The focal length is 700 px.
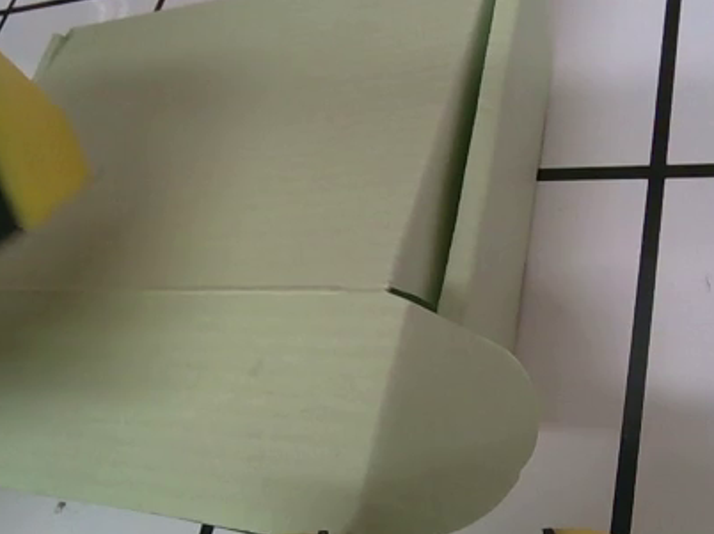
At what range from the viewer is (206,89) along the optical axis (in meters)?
0.184

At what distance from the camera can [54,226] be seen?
18.2 centimetres

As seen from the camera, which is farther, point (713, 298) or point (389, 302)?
point (713, 298)

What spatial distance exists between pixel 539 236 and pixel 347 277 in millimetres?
63

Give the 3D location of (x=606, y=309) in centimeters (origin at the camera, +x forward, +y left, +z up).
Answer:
(15.7, -5.8, -1.0)

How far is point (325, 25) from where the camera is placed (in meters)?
0.177

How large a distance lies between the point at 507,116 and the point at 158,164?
84 millimetres

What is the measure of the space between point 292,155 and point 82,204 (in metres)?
0.059

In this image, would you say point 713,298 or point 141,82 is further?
point 141,82

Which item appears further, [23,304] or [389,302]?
[23,304]

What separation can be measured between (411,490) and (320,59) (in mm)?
105

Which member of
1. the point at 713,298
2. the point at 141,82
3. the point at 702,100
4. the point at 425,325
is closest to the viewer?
the point at 425,325

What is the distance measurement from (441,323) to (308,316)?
0.080 feet

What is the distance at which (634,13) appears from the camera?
7.59 inches

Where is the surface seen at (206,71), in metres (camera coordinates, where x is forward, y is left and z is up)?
(0.188, 0.038, 0.050)

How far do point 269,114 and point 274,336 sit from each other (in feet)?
0.203

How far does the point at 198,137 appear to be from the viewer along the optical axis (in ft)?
0.573

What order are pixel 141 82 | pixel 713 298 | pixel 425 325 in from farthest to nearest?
pixel 141 82
pixel 713 298
pixel 425 325

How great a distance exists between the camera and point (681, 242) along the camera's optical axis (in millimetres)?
157

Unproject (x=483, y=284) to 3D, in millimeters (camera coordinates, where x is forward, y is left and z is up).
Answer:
(142, -26, -4)

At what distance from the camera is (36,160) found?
11.8 centimetres

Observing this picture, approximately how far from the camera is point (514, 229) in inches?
6.37

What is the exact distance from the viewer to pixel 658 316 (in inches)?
5.96
